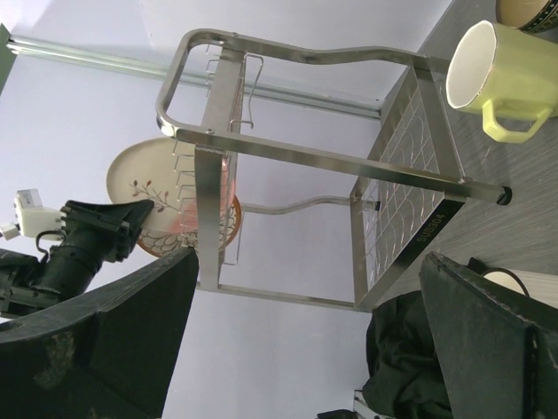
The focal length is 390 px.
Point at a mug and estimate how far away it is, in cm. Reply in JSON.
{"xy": [519, 79], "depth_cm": 33.8}
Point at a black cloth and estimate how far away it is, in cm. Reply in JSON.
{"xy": [404, 388], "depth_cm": 45.4}
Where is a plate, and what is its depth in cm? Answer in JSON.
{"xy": [143, 175], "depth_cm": 66.4}
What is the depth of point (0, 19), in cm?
89.5
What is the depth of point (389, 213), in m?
0.75
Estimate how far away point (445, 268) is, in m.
0.12
